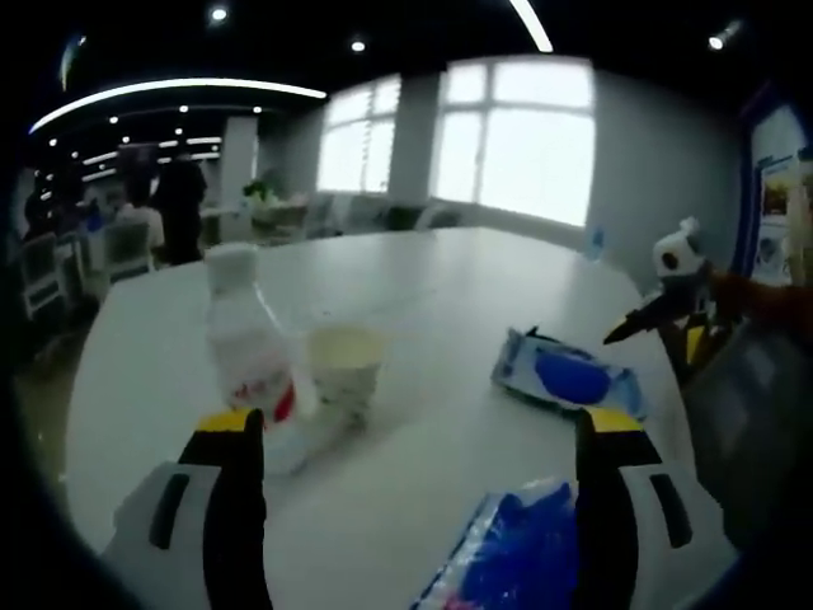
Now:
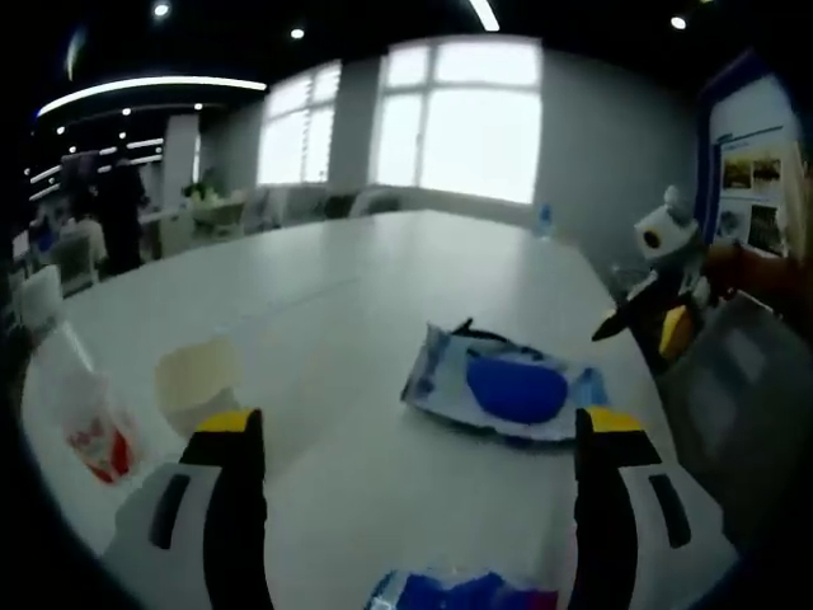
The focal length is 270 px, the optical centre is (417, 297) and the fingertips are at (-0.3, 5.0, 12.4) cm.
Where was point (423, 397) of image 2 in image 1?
[507, 377]
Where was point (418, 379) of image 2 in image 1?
[503, 365]
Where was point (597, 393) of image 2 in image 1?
[631, 387]
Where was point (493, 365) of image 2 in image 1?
[554, 360]
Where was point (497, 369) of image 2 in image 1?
[557, 363]
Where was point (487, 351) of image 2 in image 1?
[550, 349]
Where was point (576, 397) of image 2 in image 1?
[616, 390]
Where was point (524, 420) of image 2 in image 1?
[577, 401]
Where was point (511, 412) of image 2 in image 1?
[567, 394]
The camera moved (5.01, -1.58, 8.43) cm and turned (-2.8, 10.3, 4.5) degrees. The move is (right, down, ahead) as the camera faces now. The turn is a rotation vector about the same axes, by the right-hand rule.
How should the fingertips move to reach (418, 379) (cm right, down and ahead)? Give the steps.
In image 1: (503, 365)
Lens distortion: too large to triangulate
Depth by eye ≈ 24.1 cm
Right of the camera ≈ 0.1 cm
Down from the camera ≈ 7.5 cm
From the fingertips = (right, down, depth) - fingertips = (0.1, 7.5, 24.1) - (-0.3, 5.0, 12.4) = (0.4, 2.5, 11.7) cm
Is that point where the fingertips would close? no
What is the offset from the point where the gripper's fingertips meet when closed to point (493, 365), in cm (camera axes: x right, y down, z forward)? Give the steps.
In image 1: (554, 360)
Lens distortion: too large to triangulate
Depth by eye ≈ 27.0 cm
Right of the camera ≈ 8.0 cm
Down from the camera ≈ 7.1 cm
From the fingertips = (right, down, depth) - fingertips = (8.0, 7.1, 27.0) - (-0.3, 5.0, 12.4) = (8.3, 2.1, 14.6) cm
Is that point where the fingertips would close? no
